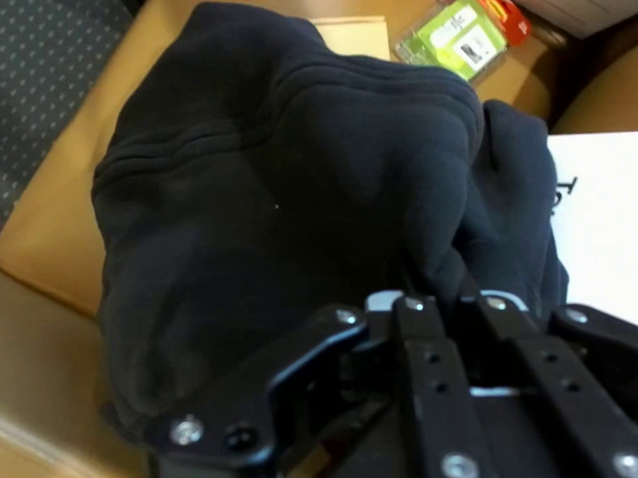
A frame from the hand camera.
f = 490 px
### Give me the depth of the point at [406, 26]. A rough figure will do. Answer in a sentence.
The depth of the point at [406, 26] is 22 in.

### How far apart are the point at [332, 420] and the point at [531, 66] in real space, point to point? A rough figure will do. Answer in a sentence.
The distance separating the point at [332, 420] and the point at [531, 66] is roughly 24 in.

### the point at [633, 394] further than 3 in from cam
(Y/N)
Y

